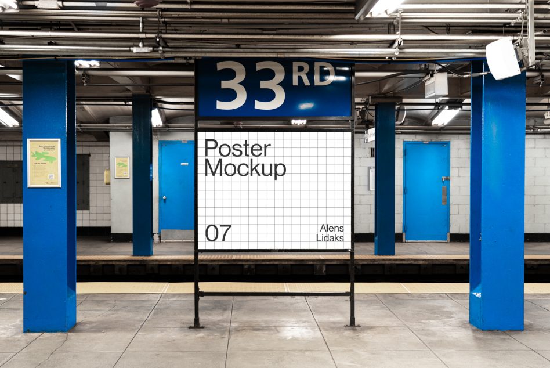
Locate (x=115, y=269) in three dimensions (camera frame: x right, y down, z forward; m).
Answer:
(-2.89, 1.54, 8.63)

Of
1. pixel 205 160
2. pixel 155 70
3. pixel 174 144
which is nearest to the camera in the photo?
pixel 205 160

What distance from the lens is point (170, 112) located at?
35.2 ft

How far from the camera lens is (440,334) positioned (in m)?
4.62

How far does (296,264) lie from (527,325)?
4.45 meters

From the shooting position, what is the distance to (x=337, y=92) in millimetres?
4809

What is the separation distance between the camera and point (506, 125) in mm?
4777

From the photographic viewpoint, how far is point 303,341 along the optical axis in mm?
4402

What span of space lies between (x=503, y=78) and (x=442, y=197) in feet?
25.4

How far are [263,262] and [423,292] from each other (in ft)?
10.4

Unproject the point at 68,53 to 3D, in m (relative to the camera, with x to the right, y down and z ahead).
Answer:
(-1.91, -1.21, 4.41)

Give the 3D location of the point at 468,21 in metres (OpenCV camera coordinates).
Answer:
(1.75, -1.46, 4.32)

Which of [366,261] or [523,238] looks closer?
[523,238]

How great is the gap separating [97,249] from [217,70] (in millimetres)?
6593

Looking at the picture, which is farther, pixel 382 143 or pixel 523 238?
pixel 382 143

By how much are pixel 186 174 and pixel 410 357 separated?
8115mm

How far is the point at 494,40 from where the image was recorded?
4508 millimetres

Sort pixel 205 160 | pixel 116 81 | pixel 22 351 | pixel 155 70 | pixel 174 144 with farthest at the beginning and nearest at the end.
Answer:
pixel 174 144 → pixel 116 81 → pixel 155 70 → pixel 205 160 → pixel 22 351

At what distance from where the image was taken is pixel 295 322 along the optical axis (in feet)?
16.4

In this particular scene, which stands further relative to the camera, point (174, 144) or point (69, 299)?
point (174, 144)

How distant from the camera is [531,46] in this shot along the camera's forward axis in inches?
157

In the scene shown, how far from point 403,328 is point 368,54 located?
2.71 metres

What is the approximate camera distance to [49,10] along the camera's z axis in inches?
159
